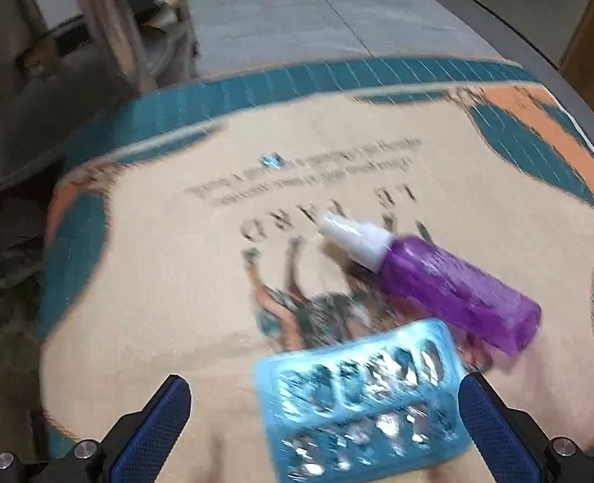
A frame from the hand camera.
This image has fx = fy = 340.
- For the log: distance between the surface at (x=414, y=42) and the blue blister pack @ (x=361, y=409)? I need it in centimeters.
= 93.3
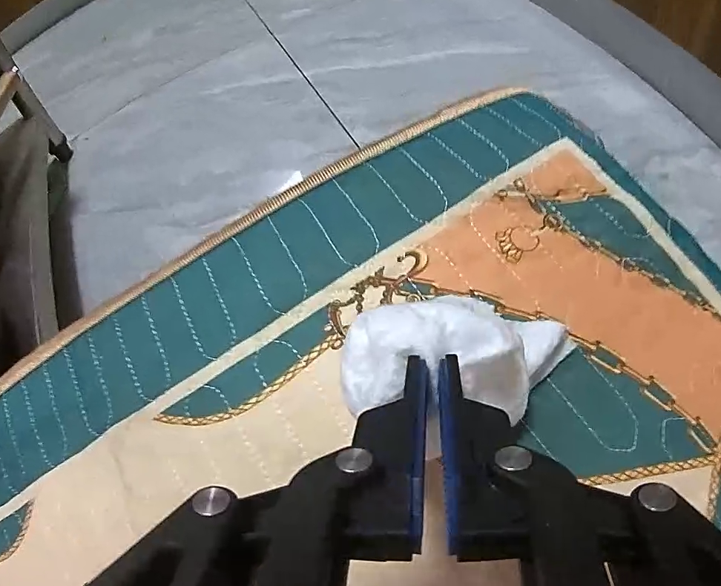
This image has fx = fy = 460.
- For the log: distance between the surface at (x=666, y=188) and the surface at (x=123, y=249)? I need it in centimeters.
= 69.8
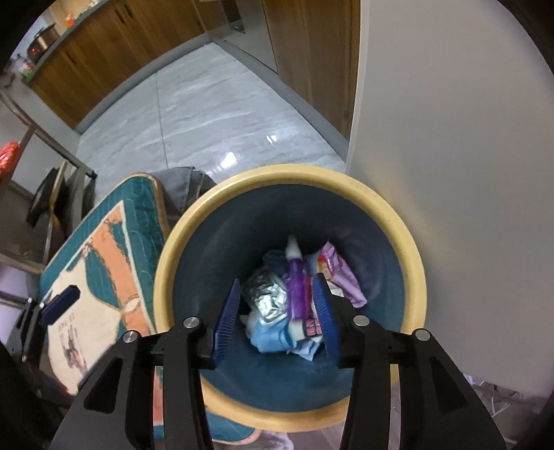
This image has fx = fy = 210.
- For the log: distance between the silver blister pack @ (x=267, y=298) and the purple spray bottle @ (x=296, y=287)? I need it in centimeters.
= 5.1
